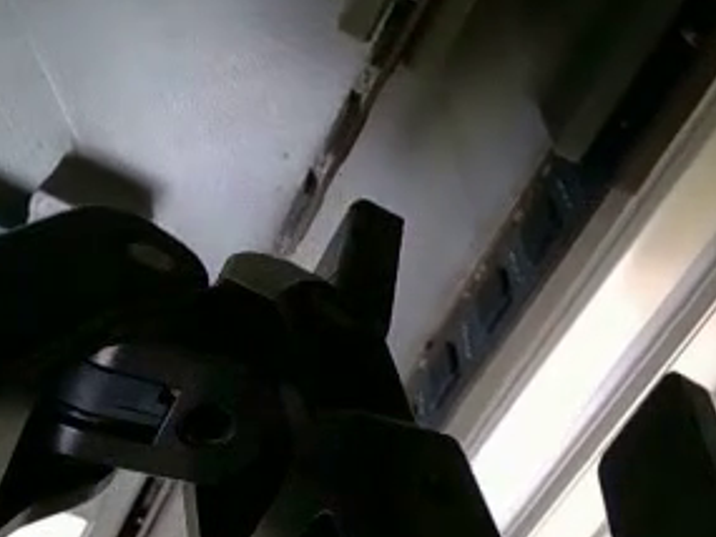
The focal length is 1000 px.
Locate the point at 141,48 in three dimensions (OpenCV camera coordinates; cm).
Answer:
(-3.4, -3.5, 16.8)

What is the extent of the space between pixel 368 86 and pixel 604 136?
0.118ft

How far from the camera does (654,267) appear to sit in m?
0.19

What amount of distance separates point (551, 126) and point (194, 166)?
0.06m

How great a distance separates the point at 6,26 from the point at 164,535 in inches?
3.58

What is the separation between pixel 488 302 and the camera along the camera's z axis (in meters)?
0.17

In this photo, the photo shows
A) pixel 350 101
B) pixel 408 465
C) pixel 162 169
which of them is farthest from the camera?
pixel 162 169

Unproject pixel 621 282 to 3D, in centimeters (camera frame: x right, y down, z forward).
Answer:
(5.1, 0.3, 18.8)

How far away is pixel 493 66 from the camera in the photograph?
0.16 metres

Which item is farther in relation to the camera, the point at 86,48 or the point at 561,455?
the point at 561,455

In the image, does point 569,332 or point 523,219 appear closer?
point 523,219

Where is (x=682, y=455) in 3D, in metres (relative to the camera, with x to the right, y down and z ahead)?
(0.045, 0.026, 0.133)

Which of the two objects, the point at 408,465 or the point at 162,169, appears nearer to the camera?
the point at 408,465

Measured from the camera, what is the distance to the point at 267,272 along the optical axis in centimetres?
12.4

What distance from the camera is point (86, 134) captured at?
17.4cm

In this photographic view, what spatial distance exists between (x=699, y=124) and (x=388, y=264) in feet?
0.25

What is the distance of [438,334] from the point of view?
0.19 metres

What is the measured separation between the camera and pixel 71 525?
0.22 metres

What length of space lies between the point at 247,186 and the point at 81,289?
0.08 metres

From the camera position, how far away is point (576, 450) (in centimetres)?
20.6

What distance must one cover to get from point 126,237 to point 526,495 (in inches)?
5.18

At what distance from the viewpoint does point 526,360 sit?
19.6cm

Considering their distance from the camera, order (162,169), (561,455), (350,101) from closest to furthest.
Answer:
(350,101), (162,169), (561,455)
